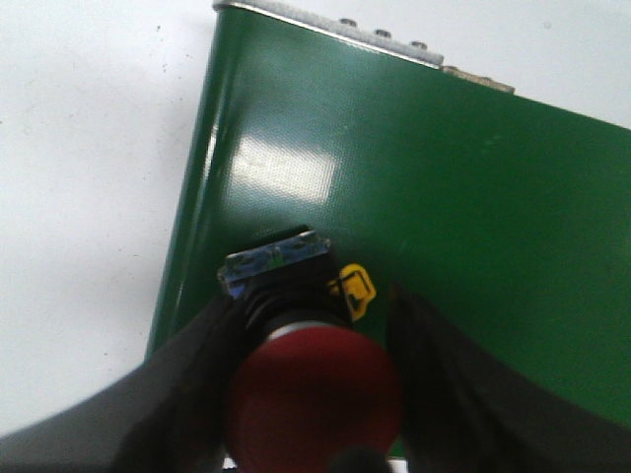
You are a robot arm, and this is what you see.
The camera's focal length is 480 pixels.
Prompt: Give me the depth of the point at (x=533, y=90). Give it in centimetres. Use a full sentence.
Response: From where the picture was taken, the point at (x=533, y=90) is about 26.3 centimetres away.

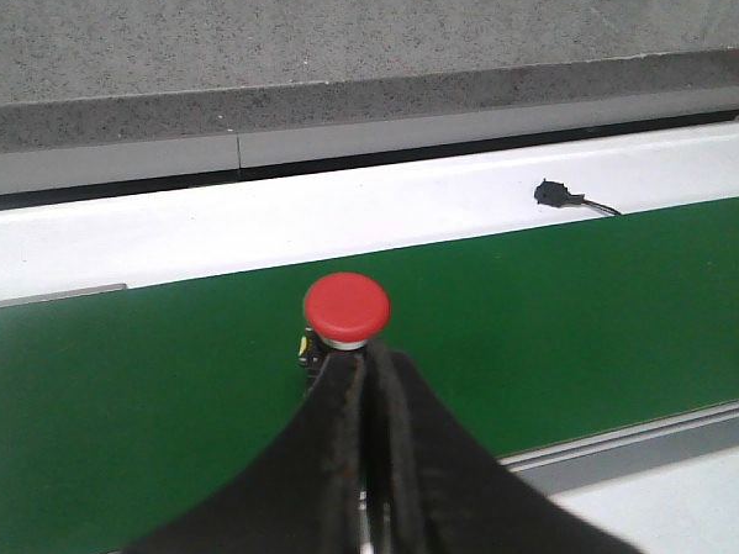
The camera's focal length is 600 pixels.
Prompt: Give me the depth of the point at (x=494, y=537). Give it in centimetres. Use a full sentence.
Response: From where the picture was taken, the point at (x=494, y=537) is about 6.2 centimetres away.

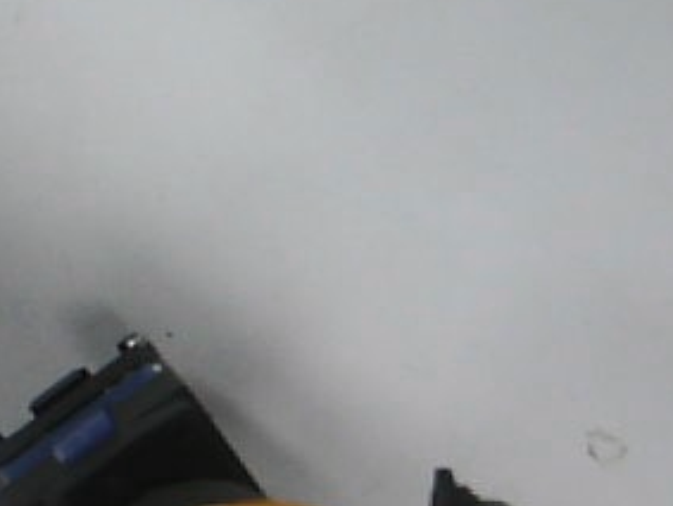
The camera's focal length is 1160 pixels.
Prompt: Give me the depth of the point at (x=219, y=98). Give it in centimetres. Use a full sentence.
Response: From where the picture was taken, the point at (x=219, y=98) is about 20.0 centimetres away.

